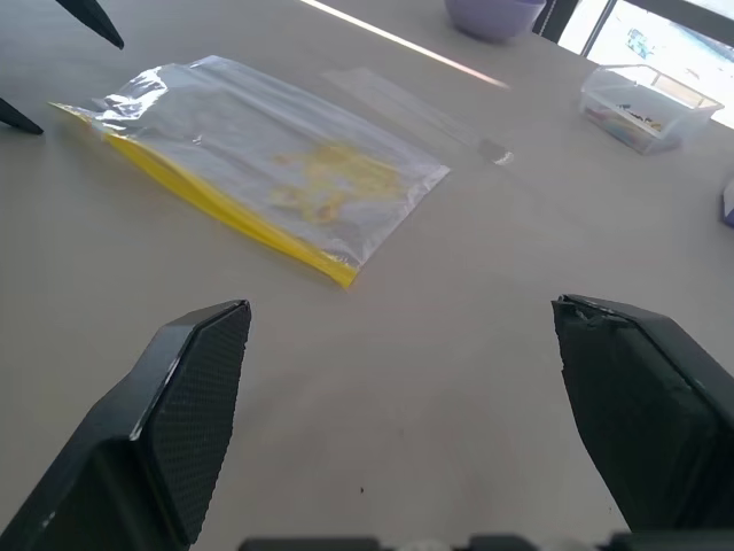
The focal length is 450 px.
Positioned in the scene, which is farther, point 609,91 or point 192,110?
point 609,91

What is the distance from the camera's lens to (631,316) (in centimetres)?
7.6

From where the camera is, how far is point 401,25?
0.568 metres

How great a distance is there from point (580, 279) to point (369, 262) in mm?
137

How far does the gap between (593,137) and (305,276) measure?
14.85 inches

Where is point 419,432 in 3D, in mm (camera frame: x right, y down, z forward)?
(22, 61, 174)

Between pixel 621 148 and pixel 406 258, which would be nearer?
pixel 406 258

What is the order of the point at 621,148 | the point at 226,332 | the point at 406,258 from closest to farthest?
the point at 226,332 < the point at 406,258 < the point at 621,148

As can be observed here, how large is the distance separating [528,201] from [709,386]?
0.290m

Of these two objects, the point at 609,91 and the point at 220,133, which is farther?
the point at 609,91

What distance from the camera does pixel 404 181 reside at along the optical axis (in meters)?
0.307

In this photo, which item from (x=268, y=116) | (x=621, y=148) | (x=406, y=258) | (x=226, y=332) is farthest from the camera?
(x=621, y=148)

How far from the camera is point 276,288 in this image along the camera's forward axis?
0.710 ft

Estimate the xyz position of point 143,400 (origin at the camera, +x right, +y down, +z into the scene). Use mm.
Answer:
(-30, 17, 61)

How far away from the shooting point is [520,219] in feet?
1.020

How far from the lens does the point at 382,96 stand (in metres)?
0.398

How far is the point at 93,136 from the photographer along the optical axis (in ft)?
0.861

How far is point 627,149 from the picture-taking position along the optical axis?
1.476 ft

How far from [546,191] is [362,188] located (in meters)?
0.156

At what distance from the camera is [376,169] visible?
31.0 cm

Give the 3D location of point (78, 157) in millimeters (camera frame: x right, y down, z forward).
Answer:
(-156, -65, 246)

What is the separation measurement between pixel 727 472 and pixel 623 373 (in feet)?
0.060

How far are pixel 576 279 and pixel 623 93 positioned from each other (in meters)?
0.323
